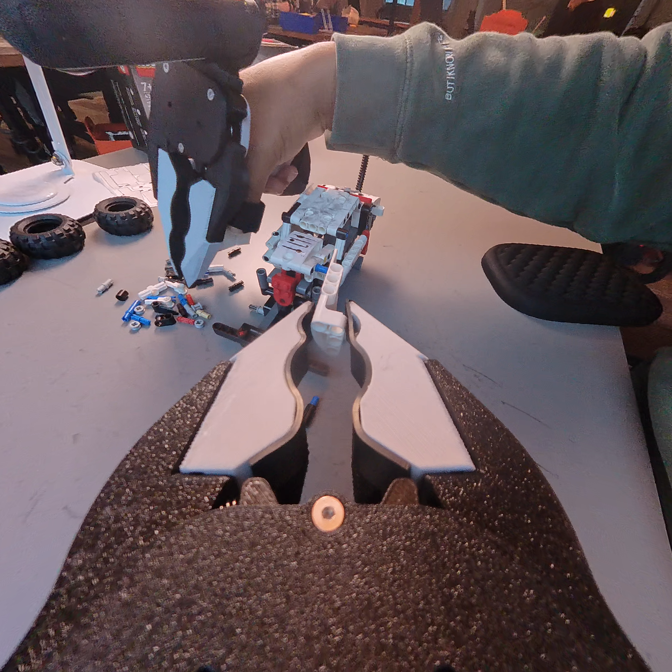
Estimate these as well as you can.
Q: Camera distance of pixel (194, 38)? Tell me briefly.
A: Looks like 0.145 m.
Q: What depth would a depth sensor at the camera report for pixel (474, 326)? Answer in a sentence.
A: It's roughly 0.284 m from the lens.
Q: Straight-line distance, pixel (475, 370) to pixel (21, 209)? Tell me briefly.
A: Around 0.521 m, point to point.
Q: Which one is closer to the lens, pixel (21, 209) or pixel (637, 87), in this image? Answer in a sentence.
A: That's pixel (637, 87).
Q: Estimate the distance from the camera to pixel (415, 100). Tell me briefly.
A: Close to 0.199 m.
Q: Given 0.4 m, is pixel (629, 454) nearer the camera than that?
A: Yes.
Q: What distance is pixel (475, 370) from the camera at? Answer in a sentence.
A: The camera is 0.248 m from pixel (475, 370).
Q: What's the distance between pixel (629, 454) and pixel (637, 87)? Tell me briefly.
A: Looks like 0.253 m.
